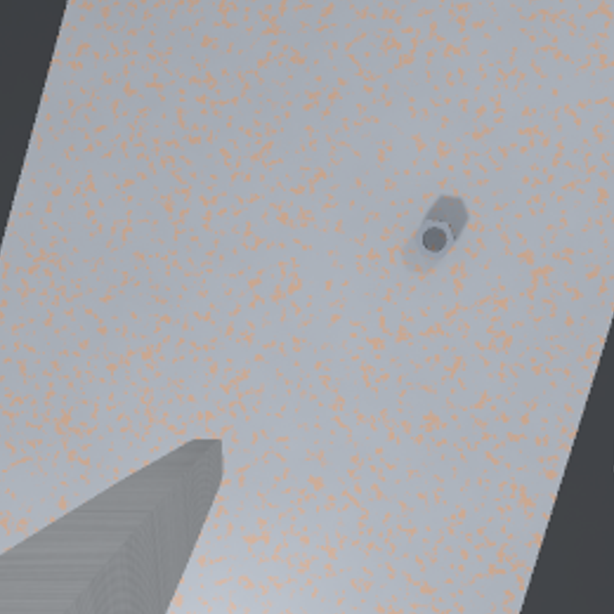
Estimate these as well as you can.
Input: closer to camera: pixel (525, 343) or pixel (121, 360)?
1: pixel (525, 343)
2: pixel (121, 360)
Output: 1
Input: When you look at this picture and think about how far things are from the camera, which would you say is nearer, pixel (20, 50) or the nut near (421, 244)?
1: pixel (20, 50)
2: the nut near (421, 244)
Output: 2
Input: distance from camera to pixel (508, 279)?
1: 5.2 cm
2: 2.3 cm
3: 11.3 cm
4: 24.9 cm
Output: 4
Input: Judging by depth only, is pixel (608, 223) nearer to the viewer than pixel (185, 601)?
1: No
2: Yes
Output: 2
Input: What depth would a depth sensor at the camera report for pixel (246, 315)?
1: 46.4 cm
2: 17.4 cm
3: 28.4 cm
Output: 3
